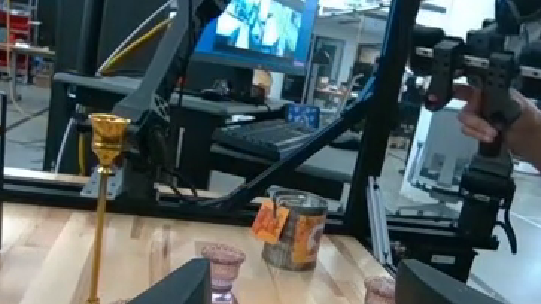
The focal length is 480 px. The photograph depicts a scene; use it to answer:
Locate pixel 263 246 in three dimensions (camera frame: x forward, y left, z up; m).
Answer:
(0.619, 0.010, -0.123)

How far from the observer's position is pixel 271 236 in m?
0.565

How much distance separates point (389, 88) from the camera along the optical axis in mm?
735

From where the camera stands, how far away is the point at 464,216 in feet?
2.654

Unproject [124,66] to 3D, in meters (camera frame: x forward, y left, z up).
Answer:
(0.719, 0.215, 0.125)

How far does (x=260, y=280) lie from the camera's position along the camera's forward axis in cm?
50.1

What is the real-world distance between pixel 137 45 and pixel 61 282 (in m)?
0.399

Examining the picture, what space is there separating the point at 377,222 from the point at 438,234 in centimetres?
14.8

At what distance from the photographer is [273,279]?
1.672ft

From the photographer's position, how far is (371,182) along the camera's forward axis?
0.739m

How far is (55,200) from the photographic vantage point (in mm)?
589

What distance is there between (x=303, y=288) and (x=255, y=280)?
5.1 centimetres

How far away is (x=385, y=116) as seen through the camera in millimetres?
743

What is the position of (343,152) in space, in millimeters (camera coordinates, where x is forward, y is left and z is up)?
(813, -121, -3)

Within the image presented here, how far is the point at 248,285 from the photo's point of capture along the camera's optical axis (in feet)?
1.610
